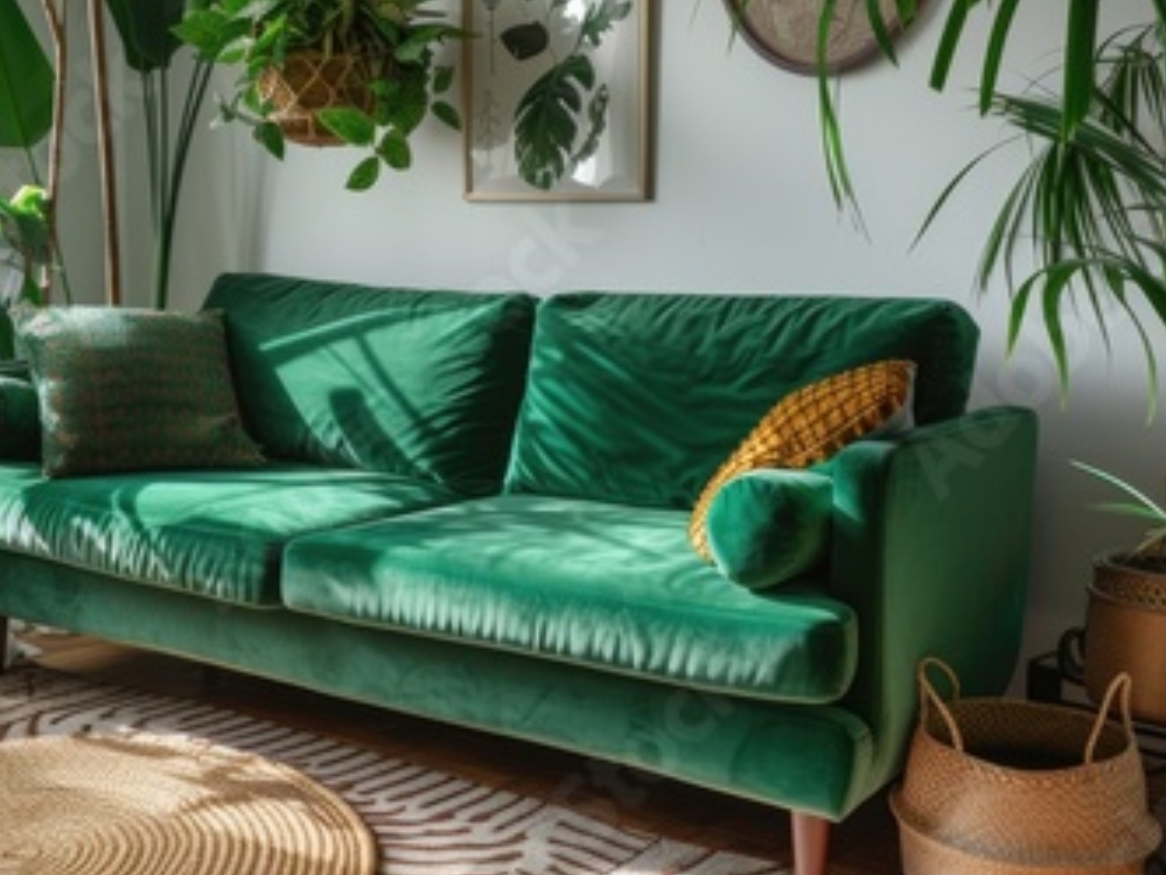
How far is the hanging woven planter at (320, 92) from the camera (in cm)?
322.7
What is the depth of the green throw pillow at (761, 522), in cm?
211.9
